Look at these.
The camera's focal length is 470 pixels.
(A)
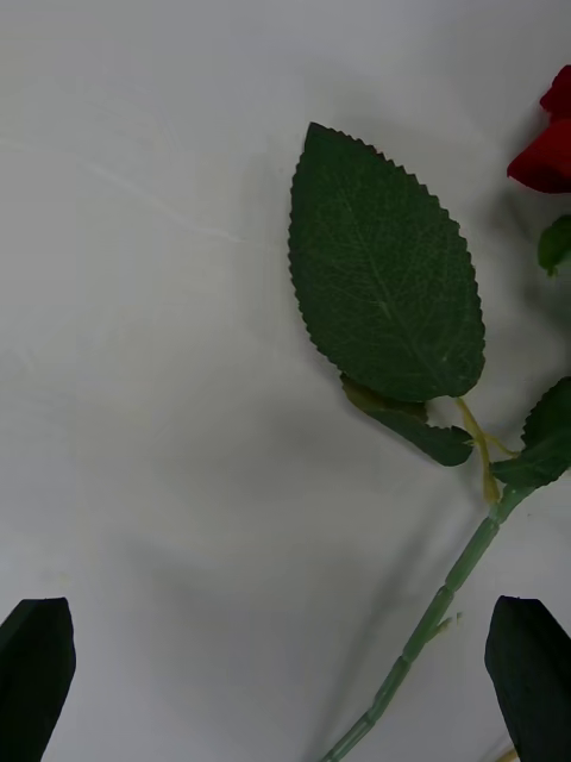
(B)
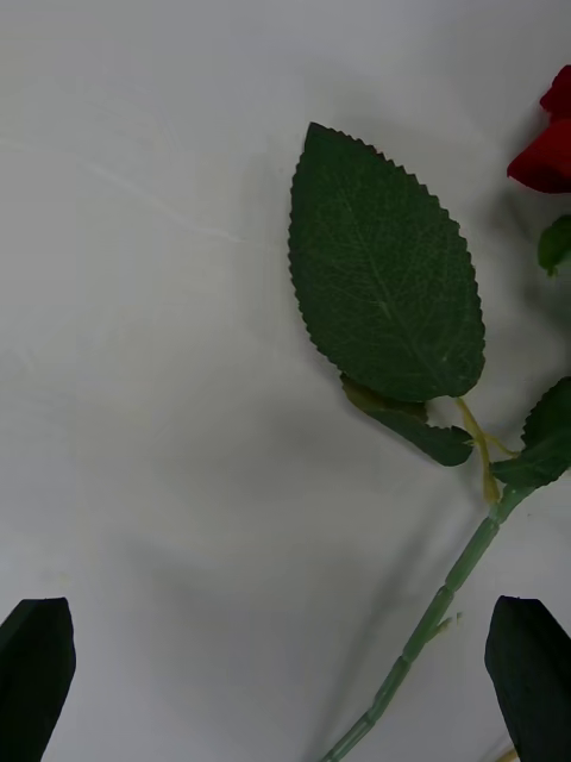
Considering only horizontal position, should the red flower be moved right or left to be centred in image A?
left
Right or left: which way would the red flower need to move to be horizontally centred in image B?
left
